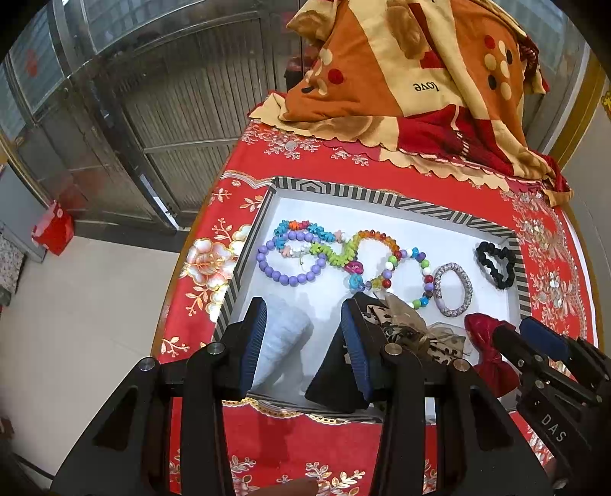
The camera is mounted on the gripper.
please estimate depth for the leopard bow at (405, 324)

The camera is 16.0 centimeters from the leopard bow at (405, 324).

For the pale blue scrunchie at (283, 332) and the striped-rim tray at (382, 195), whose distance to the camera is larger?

The striped-rim tray is the more distant one.

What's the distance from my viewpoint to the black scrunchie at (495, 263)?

It's roughly 23.7 centimeters from the lens.

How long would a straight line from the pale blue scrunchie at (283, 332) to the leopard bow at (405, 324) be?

9.6 centimeters or so.

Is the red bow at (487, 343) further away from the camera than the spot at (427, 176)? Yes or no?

no

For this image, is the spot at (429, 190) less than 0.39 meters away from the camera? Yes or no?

yes

